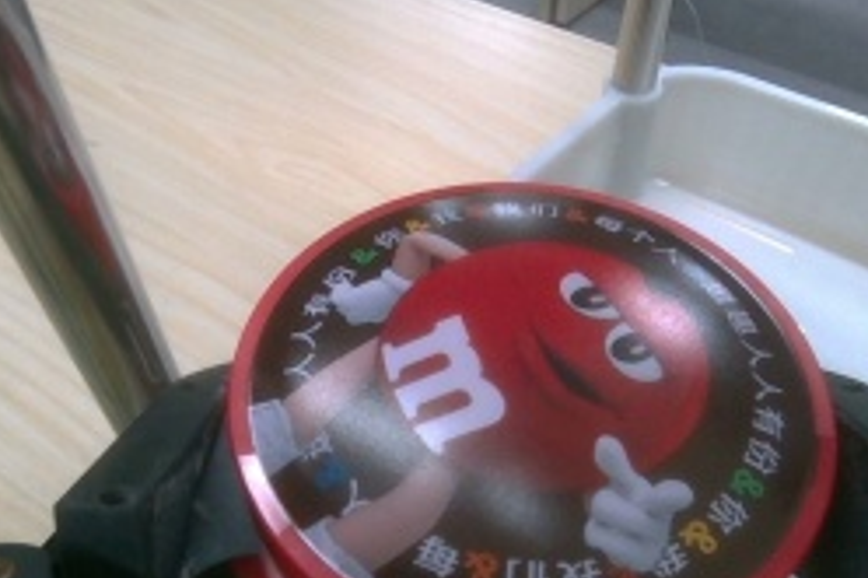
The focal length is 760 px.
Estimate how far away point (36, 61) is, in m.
0.07
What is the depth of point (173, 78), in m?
0.35
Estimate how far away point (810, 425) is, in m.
0.08
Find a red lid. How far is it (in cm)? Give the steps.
Position in the image: (530, 408)
Edge pixels: (239, 451), (831, 451)
Size in the image = 831 - 239 = 592 px
Actual size ≈ 6.0 cm
Depth = focal length × actual size / size in the image = 760 × 6.0 / 592 = 7.7 cm
